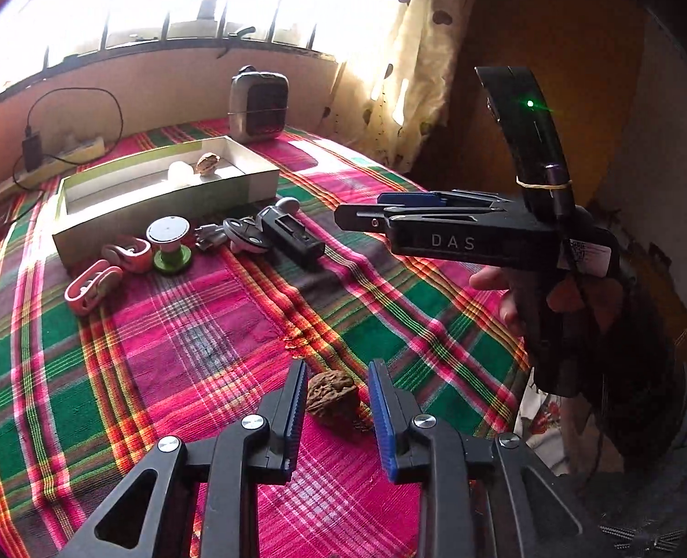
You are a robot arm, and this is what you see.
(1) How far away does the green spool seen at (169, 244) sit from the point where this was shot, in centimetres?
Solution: Approximately 17.3 cm.
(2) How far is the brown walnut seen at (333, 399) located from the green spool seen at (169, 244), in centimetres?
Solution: Approximately 15.3 cm.
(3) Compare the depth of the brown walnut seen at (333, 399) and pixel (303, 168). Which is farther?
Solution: Pixel (303, 168).
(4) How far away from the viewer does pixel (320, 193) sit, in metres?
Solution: Approximately 0.339 m.
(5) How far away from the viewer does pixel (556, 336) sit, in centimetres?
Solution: Approximately 14.2 cm.
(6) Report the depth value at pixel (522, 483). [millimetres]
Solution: Approximately 44 mm.
